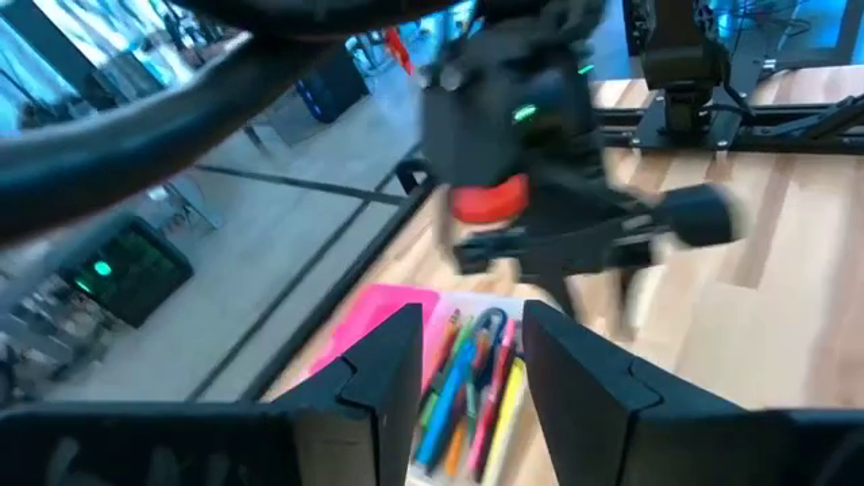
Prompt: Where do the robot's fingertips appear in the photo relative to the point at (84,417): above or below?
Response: Above

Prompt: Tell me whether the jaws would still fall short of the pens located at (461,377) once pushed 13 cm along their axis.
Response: Yes

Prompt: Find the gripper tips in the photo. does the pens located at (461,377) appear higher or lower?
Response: Lower

